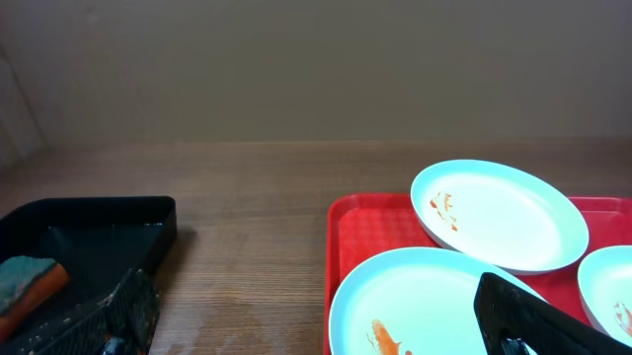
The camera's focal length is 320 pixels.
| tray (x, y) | (357, 229) |
